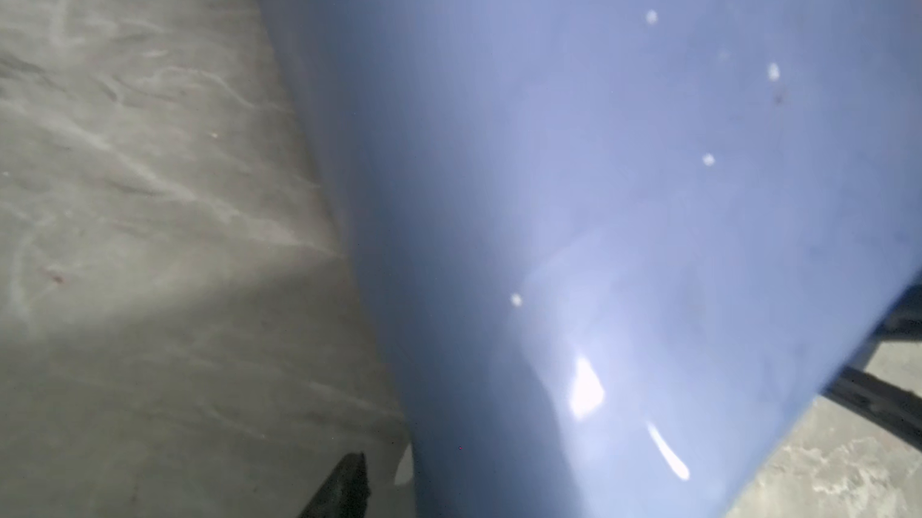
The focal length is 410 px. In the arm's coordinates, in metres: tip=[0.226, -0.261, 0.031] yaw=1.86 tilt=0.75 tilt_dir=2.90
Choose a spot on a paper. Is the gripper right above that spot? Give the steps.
Paper: at (634, 192)
Where the gripper would land: (431, 451)
Offset right in the image ≈ -0.004 m
Offset up in the image ≈ 0.049 m
Image right, in the arm's axes = (cos(yaw), sin(yaw)) = (cos(1.86), sin(1.86)) = (-0.285, 0.958)
Image up, in the arm's axes = (-sin(yaw), cos(yaw)) = (-0.958, -0.285)
Move = offset right × image right + offset up × image up = -0.004 × (-0.285, 0.958) + 0.049 × (-0.958, -0.285) = (-0.046, -0.018) m
Target = tip + move = (0.226, -0.261) + (-0.046, -0.018) = (0.180, -0.279) m
Length of the move = √((-0.046)² + (-0.018)²) = 0.049 m
Lined up (within 0.02 m)? 0.049 ≥ 0.02, so no
